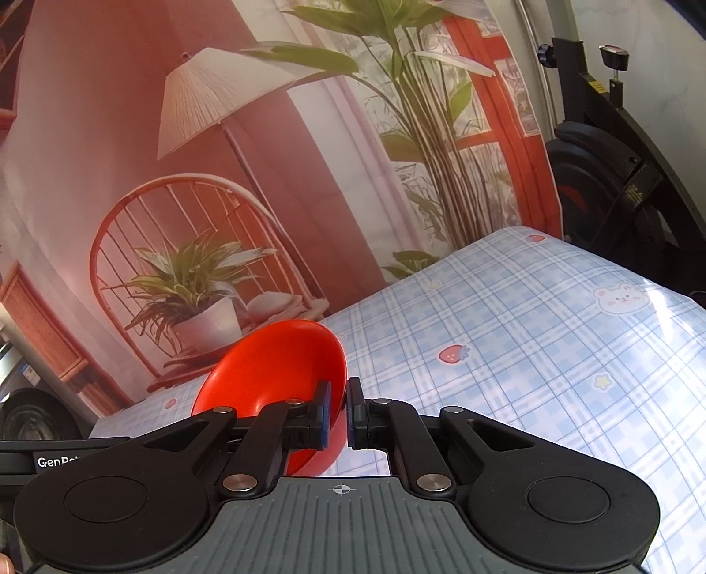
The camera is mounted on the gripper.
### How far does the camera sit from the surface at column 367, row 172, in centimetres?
Approximately 48.4 cm.

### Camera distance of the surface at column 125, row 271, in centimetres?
Approximately 51.2 cm.

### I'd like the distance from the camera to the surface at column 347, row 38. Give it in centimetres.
Approximately 36.7 cm.

